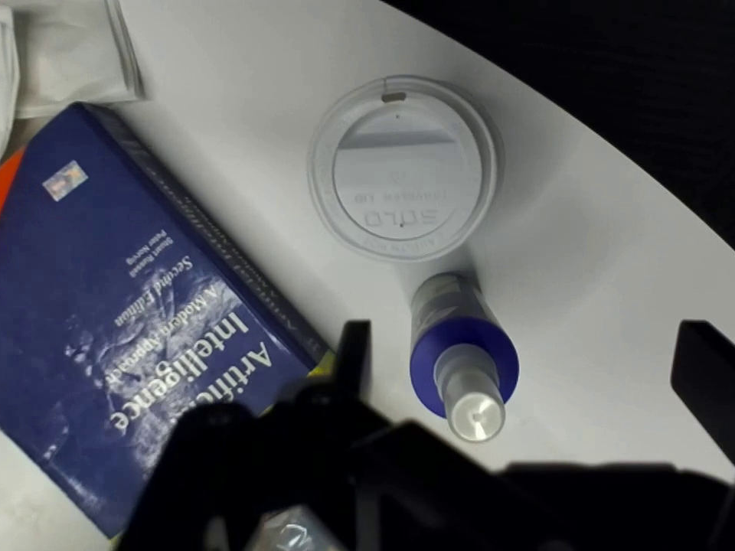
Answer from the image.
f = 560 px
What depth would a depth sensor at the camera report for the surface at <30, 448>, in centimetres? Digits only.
38.1
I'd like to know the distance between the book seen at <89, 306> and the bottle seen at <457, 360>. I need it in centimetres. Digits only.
24.8
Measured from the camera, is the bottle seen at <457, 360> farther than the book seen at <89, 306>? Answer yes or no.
No
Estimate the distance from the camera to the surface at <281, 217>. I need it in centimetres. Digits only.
38.8
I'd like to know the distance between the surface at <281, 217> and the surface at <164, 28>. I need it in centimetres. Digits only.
14.0
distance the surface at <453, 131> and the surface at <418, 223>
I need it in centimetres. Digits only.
4.4
